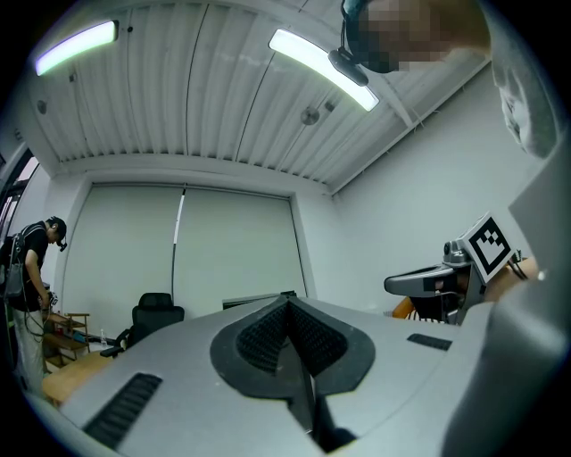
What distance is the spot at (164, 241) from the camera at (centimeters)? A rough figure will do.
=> 132 centimeters.
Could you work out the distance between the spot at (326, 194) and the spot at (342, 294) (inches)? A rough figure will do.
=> 77 inches.
